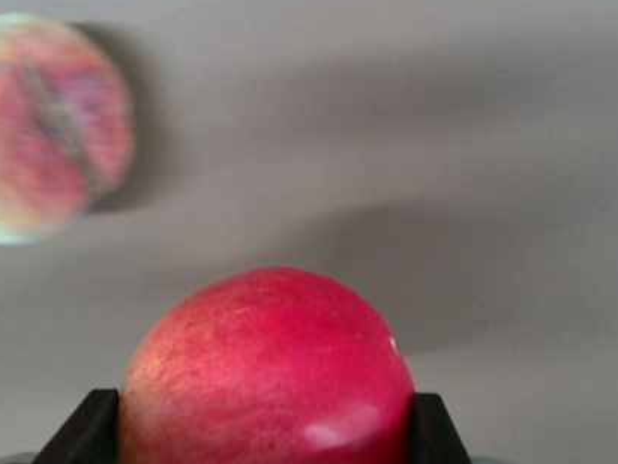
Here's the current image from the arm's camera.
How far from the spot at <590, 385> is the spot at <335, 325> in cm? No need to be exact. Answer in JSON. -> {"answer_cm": 21}
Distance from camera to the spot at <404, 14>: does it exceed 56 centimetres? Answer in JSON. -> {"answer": false}
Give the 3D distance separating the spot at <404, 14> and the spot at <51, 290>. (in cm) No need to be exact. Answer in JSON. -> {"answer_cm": 20}
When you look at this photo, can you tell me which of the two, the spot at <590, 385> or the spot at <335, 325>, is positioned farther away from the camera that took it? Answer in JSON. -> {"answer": "spot at <590, 385>"}
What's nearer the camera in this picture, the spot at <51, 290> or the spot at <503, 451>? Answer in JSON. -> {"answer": "spot at <51, 290>"}
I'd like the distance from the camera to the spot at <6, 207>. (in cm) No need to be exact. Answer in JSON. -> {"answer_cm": 18}
